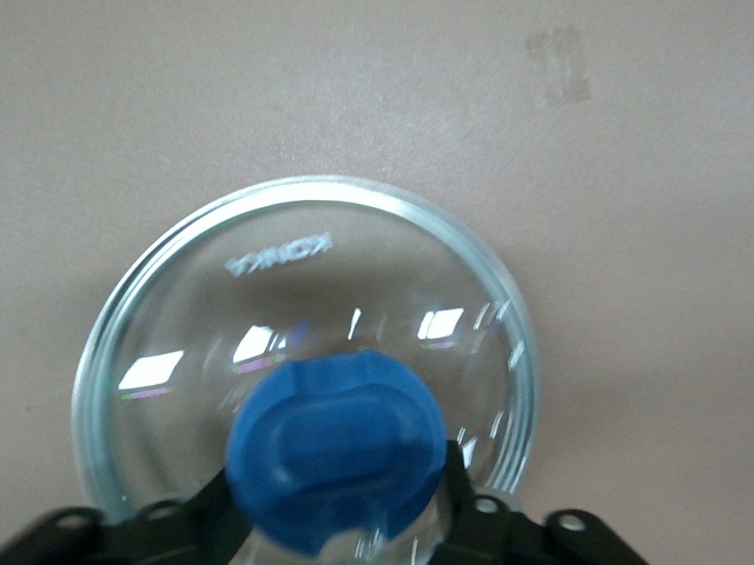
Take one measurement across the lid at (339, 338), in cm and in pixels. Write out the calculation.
Real size ≈ 17.7 cm
Opposite edges: (83, 357), (528, 325)
Apparent size = sqrt((528 - 83)^2 + (357 - 325)^2) = 446 px
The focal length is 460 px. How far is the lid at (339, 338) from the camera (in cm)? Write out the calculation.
Distance from the camera = focal length * real size / apparent size = 460 * 17.7 / 446 = 18.3 cm
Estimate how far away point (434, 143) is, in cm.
17.4
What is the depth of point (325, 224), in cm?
17.6
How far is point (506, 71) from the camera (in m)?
0.172
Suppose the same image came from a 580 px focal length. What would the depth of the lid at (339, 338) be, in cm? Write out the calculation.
Distance from the camera = focal length * real size / apparent size = 580 * 17.7 / 446 = 23.0 cm
